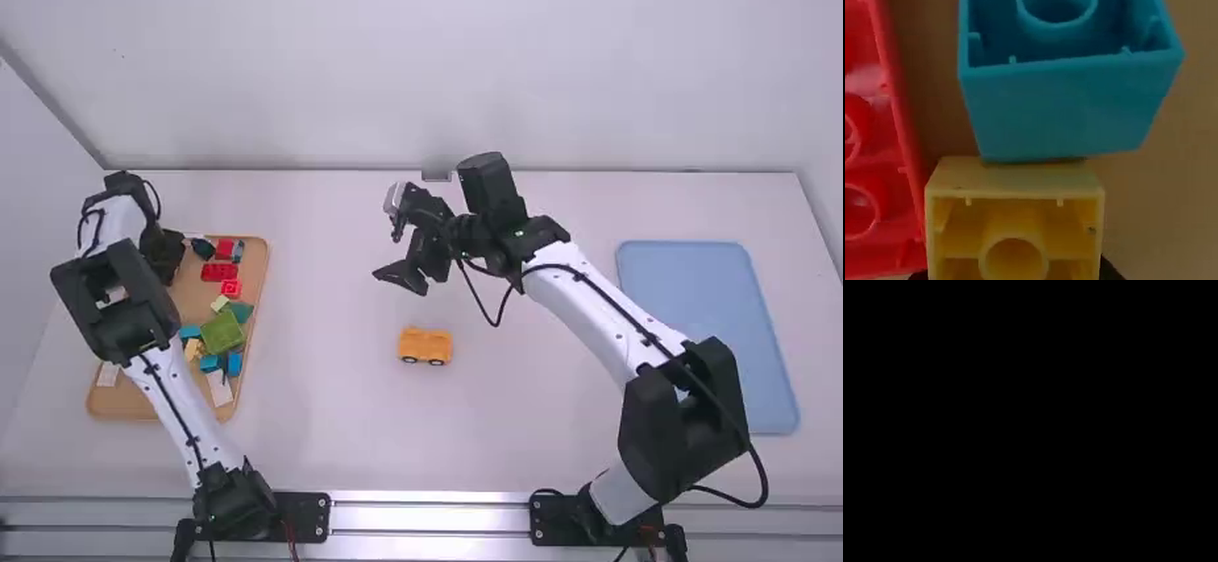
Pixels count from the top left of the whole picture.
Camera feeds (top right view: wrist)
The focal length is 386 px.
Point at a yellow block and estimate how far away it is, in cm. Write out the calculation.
Position in the image: (1014, 179)
Edge pixels: (928, 260), (1100, 260)
Size in the image = 1100 - 928 = 172 px
Real size ≈ 3.1 cm
Distance from the camera = focal length * real size / size in the image = 386 * 3.1 / 172 = 7.0 cm
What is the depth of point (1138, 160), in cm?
9.2
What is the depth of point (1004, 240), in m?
0.076
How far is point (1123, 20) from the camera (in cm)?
7.1
